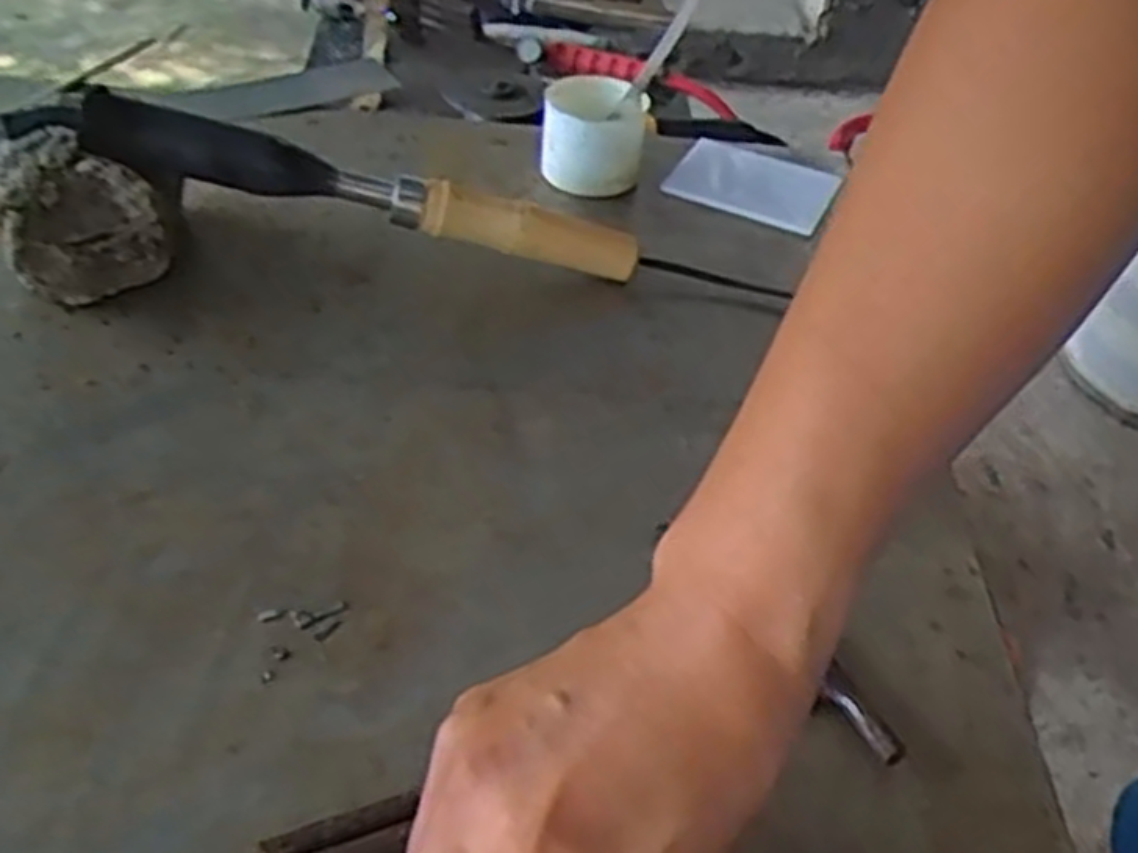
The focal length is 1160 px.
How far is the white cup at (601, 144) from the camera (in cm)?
74.3
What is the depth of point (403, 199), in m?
0.602
